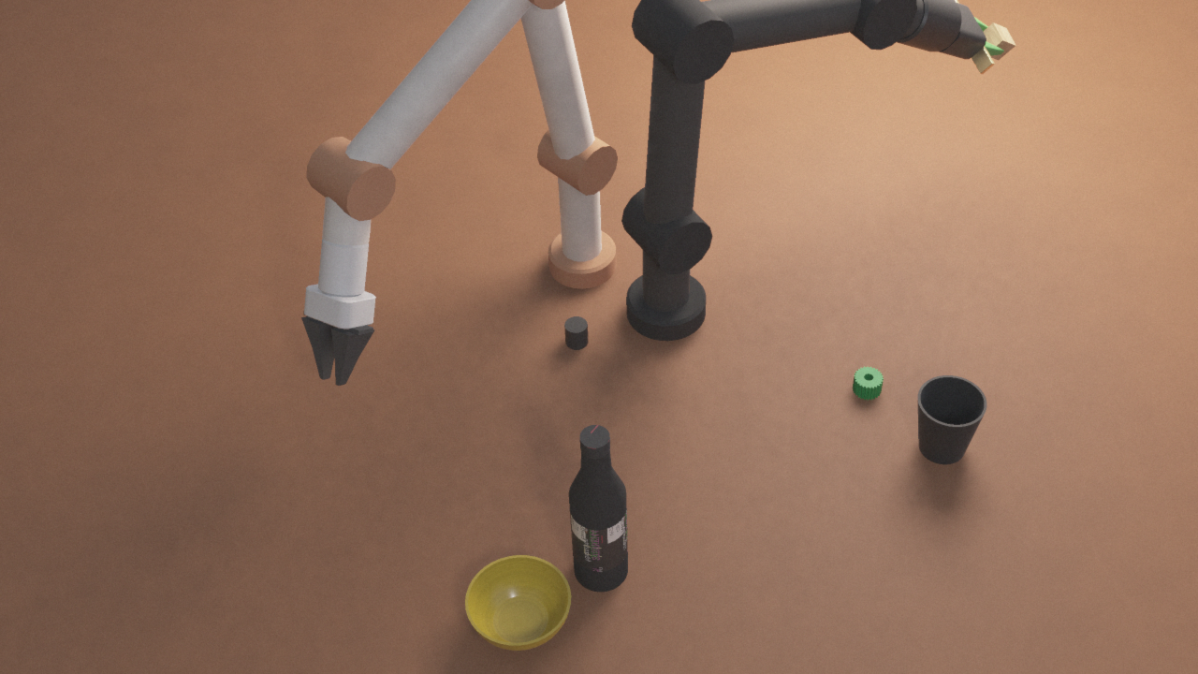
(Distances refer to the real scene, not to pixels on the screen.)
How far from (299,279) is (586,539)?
0.64 m

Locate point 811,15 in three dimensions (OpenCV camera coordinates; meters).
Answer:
(0.236, -0.356, 1.622)

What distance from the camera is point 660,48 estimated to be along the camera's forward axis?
1555mm

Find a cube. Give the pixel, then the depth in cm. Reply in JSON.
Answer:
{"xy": [999, 39], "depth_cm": 186.5}

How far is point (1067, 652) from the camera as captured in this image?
1.53 metres

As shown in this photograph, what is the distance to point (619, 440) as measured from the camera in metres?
1.74

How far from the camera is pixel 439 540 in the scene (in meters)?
1.65

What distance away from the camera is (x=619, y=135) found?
213.6 centimetres

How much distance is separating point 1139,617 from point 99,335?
4.259 ft

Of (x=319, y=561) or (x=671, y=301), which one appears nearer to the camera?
(x=319, y=561)

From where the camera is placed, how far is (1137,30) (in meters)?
2.28

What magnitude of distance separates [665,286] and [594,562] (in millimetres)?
401

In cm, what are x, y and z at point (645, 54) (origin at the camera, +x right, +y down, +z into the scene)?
(7.2, -43.8, 226.9)

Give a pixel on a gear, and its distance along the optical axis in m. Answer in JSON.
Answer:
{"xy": [868, 383], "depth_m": 1.764}

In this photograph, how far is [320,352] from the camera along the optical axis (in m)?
1.69

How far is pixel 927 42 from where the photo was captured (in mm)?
1754

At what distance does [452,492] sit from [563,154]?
42.8 centimetres

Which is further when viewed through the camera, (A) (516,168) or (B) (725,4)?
(A) (516,168)

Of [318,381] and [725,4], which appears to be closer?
[725,4]
